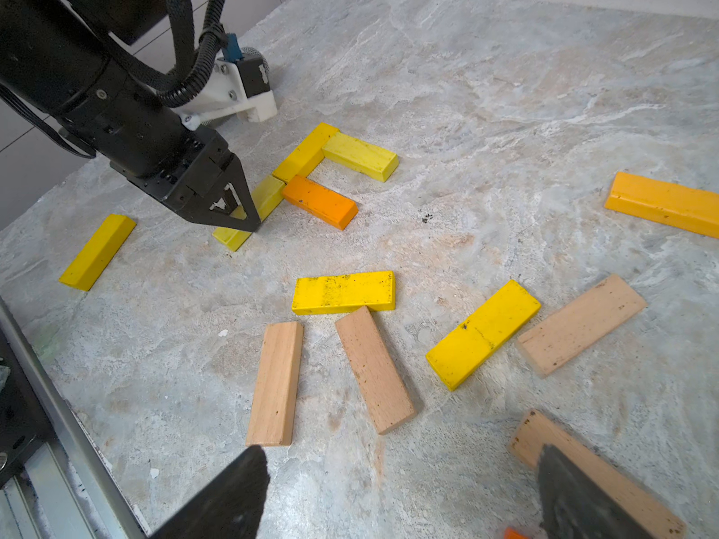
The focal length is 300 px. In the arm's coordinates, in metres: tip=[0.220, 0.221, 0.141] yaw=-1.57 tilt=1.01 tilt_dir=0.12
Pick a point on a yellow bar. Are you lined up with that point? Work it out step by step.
Yellow bar: at (267, 197)
Spot straight below the gripper: (431, 469)
Offset right in the picture ≈ -0.170 m
Offset up in the picture ≈ 0.244 m
Picture right, in the arm's axes = (cos(yaw), sin(yaw)) = (cos(-1.57), sin(-1.57)) = (0.001, -1.000)
Picture up, in the arm's axes = (-sin(yaw), cos(yaw)) = (1.000, 0.001)
Move = offset right × picture right + offset up × picture up = -0.170 × (0.001, -1.000) + 0.244 × (1.000, 0.001) = (0.244, 0.170) m
New position = tip + move = (0.220, 0.221) + (0.244, 0.170) = (0.464, 0.391) m
Distance to move = √(0.244² + 0.170²) = 0.297 m
Lined up (within 0.02 m)? 0.297 ≥ 0.02, so no
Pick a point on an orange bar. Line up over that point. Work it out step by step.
Orange bar: at (327, 205)
Spot straight below the gripper: (431, 469)
Offset right in the picture ≈ -0.097 m
Offset up in the picture ≈ 0.222 m
Picture right, in the arm's axes = (cos(yaw), sin(yaw)) = (cos(-1.57), sin(-1.57)) = (0.001, -1.000)
Picture up, in the arm's axes = (-sin(yaw), cos(yaw)) = (1.000, 0.001)
Move = offset right × picture right + offset up × picture up = -0.097 × (0.001, -1.000) + 0.222 × (1.000, 0.001) = (0.222, 0.097) m
New position = tip + move = (0.220, 0.221) + (0.222, 0.097) = (0.442, 0.318) m
Distance to move = √(0.222² + 0.097²) = 0.242 m
Lined up already (within 0.02 m)? 0.242 ≥ 0.02, so no
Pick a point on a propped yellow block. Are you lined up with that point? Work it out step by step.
Propped yellow block: at (105, 242)
Spot straight below the gripper: (431, 469)
Offset right in the picture ≈ -0.366 m
Offset up in the picture ≈ 0.211 m
Picture right, in the arm's axes = (cos(yaw), sin(yaw)) = (cos(-1.57), sin(-1.57)) = (0.001, -1.000)
Picture up, in the arm's axes = (-sin(yaw), cos(yaw)) = (1.000, 0.001)
Move = offset right × picture right + offset up × picture up = -0.366 × (0.001, -1.000) + 0.211 × (1.000, 0.001) = (0.211, 0.366) m
New position = tip + move = (0.220, 0.221) + (0.211, 0.366) = (0.431, 0.587) m
Distance to move = √(0.211² + 0.366²) = 0.422 m
Lined up (within 0.02 m)? 0.422 ≥ 0.02, so no
